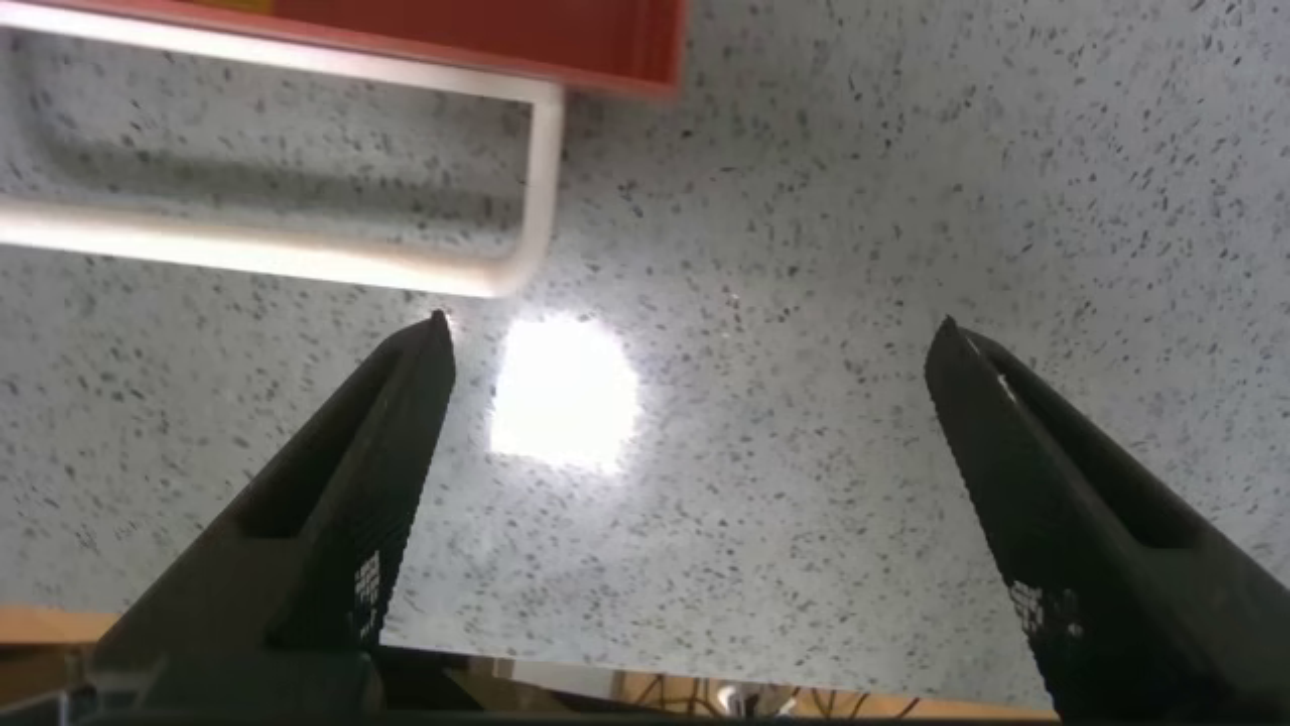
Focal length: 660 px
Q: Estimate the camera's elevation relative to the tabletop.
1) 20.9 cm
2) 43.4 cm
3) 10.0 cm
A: 1)
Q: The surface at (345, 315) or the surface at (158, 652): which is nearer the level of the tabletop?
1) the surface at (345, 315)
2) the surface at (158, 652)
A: 1)
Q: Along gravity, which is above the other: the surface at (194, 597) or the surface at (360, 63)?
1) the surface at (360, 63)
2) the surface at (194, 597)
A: 2)
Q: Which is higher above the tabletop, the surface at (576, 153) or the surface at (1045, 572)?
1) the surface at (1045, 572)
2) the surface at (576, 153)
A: 1)
